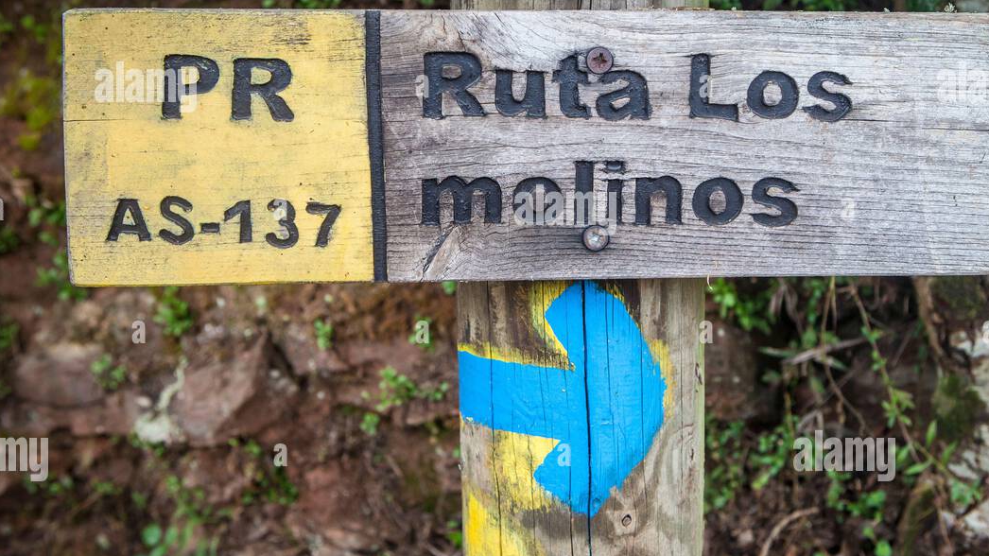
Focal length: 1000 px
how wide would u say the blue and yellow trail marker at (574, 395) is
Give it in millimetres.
98 millimetres.
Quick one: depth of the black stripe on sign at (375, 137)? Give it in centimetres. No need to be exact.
43 centimetres.
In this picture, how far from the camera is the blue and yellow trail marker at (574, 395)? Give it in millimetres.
465 millimetres.
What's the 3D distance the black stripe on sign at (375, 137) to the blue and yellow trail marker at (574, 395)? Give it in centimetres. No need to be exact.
15 centimetres.
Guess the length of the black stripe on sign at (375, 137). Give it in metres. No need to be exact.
0.12 metres.
